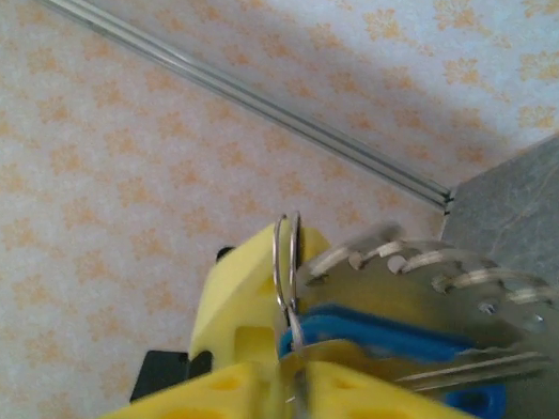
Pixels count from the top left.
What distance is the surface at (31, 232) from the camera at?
68.0 cm
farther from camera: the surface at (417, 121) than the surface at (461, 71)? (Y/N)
Y
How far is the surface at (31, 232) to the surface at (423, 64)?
65.4 cm
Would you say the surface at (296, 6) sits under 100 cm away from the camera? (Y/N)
Y
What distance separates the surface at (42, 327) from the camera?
64.9 cm
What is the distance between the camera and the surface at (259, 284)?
9.9 cm
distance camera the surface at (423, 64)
57.5 cm
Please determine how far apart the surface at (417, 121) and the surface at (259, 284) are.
65.2 cm
